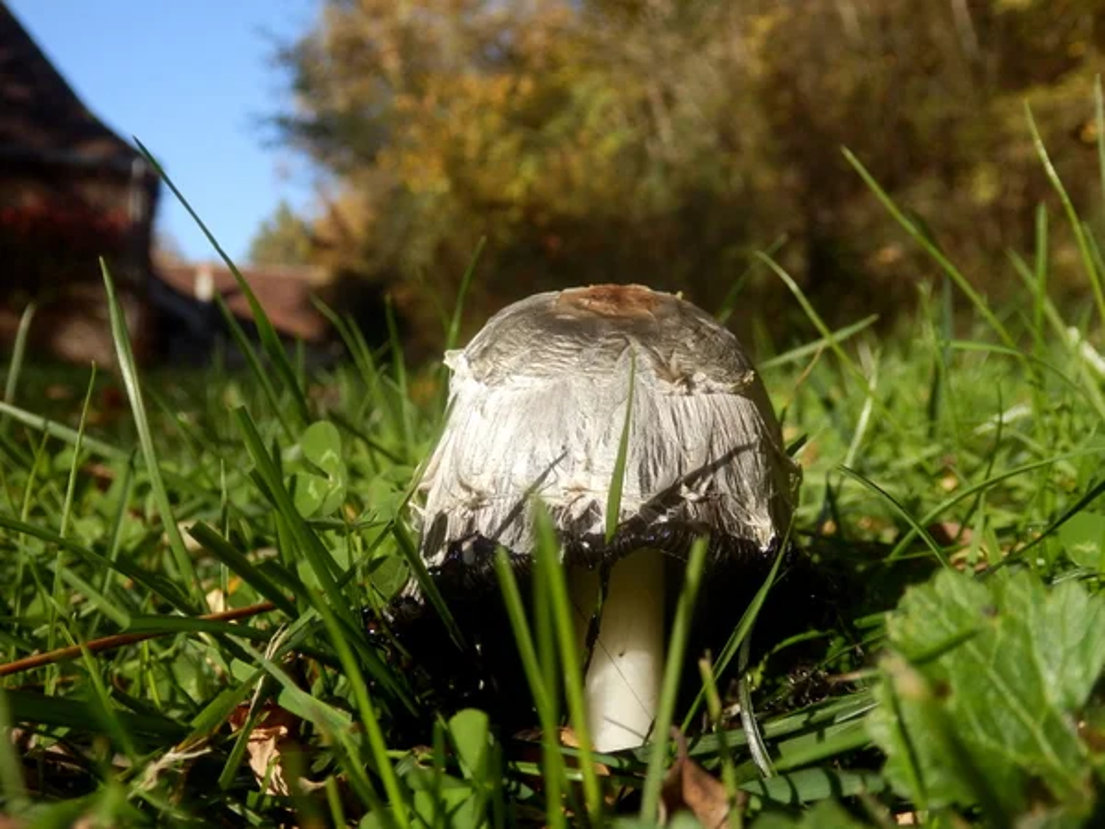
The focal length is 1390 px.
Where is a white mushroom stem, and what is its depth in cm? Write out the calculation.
Position in the image: (623, 649)
Edges: (619, 748), (627, 557)
Apparent span = √((627 - 619)² + (748 - 557)²) = 191 px
Actual span ≈ 4.0 cm
Distance = focal length · actual span / apparent span = 1390 · 4.0 / 191 = 29.1 cm
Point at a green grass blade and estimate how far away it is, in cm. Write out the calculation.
Position in the image: (148, 433)
Edges: (100, 260), (199, 603)
Apparent span = √((199 - 100)² + (603 - 260)²) = 357 px
Actual span ≈ 7.2 cm
Distance = focal length · actual span / apparent span = 1390 · 7.2 / 357 = 28.0 cm
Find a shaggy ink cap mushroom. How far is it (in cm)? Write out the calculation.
Position in the image: (569, 467)
Edges: (588, 290), (632, 743)
Apparent span = √((632 - 588)² + (743 - 290)²) = 455 px
Actual span ≈ 8.9 cm
Distance = focal length · actual span / apparent span = 1390 · 8.9 / 455 = 27.2 cm
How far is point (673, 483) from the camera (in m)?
0.265
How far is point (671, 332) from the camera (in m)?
0.277
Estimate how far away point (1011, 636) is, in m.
0.223
